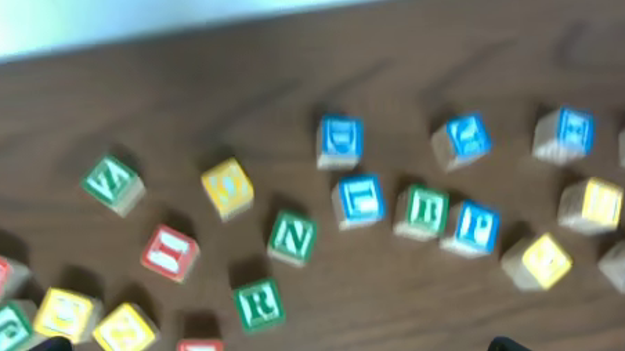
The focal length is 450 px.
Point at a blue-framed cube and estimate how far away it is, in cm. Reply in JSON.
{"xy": [360, 202], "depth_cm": 33.2}
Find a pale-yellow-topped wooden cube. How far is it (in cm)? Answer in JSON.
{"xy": [68, 315], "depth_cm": 29.8}
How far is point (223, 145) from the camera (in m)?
0.365
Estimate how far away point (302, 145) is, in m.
0.371
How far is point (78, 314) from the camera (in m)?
0.299
